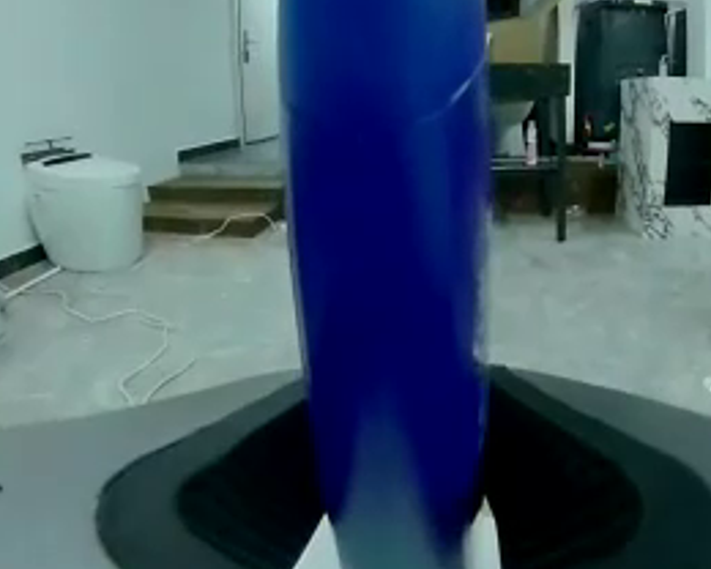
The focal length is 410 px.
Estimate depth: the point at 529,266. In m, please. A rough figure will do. 1.69 metres
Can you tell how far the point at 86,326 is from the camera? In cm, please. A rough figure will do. 147 centimetres
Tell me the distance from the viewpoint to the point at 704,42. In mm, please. 1579 millimetres
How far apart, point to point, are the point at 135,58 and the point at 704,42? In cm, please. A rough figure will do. 366 centimetres
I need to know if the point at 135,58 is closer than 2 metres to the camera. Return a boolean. false
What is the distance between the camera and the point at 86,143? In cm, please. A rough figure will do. 218 centimetres
